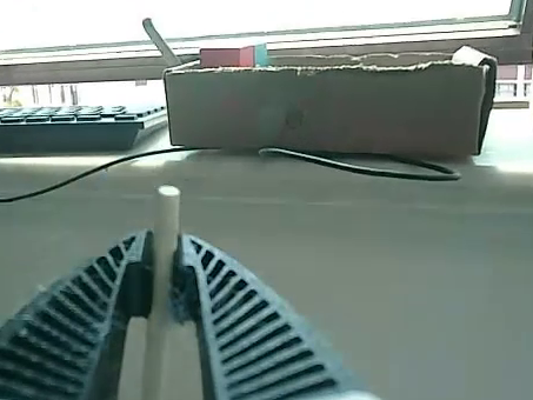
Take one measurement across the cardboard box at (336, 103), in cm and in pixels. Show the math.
Actual size ≈ 17.6 cm
Edges: (166, 103), (492, 103)
Size in pixels = 492 - 166 = 326 px
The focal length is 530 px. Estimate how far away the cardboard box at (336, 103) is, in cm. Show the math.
Distance from the camera = focal length · actual size / size in pixels = 530 · 17.6 / 326 = 28.6 cm
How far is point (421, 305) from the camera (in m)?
0.33
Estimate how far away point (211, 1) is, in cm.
70.6
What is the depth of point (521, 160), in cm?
27.6
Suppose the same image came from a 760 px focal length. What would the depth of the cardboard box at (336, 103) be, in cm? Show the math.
Distance from the camera = focal length · actual size / size in pixels = 760 · 17.6 / 326 = 41.0 cm
